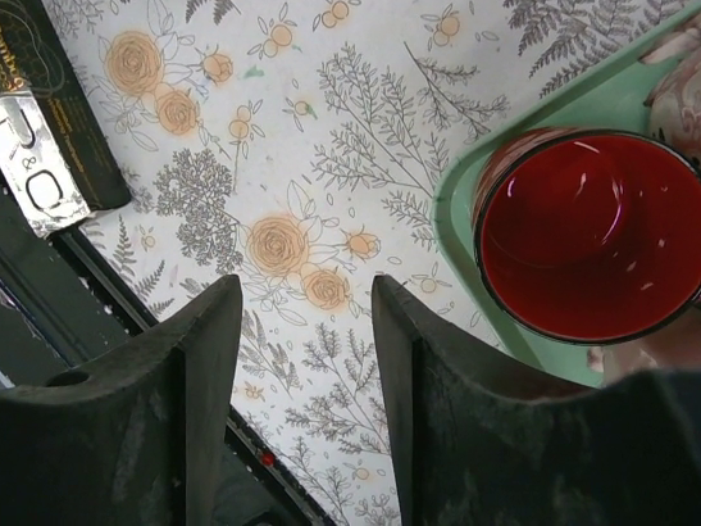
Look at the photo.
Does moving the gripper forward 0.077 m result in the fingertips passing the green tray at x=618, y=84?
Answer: no
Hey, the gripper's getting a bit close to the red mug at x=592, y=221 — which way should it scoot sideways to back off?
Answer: left
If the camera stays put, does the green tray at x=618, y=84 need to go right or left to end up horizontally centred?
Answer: left
